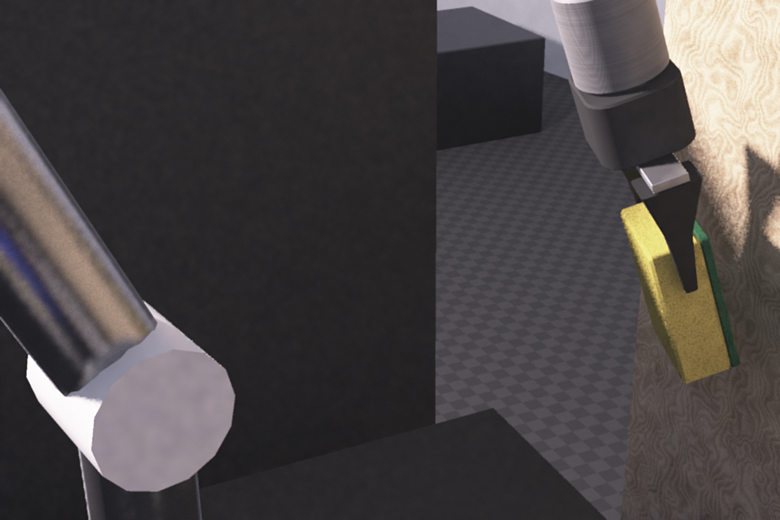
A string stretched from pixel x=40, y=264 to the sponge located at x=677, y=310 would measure 414 mm.
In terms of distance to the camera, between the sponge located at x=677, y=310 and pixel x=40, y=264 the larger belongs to the sponge located at x=677, y=310.
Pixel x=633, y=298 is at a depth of 2566 mm.
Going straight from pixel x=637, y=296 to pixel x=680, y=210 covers 1946 mm.
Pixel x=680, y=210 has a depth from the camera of 670 mm.
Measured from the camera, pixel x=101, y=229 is 803 mm away.
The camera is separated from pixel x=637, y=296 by 2576 mm.
